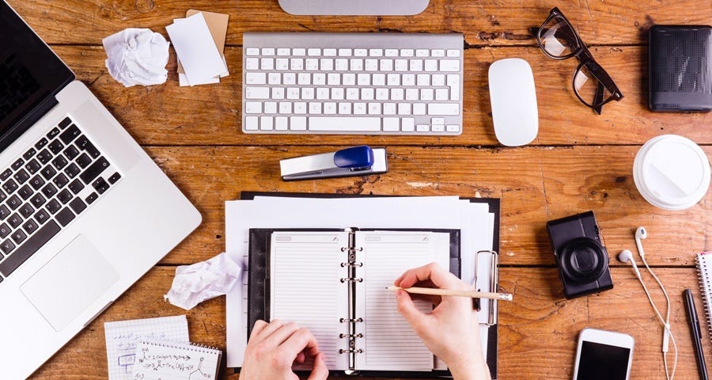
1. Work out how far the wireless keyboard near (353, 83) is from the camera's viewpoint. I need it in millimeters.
roughly 954 millimeters
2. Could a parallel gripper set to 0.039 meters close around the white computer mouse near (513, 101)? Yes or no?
no
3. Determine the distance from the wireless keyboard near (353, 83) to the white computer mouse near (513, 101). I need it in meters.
roughly 0.205 meters
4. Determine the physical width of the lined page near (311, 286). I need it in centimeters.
roughly 10.1 centimeters
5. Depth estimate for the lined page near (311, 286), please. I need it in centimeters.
roughly 95.0 centimeters
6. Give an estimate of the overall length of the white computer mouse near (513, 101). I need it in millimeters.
roughly 112 millimeters
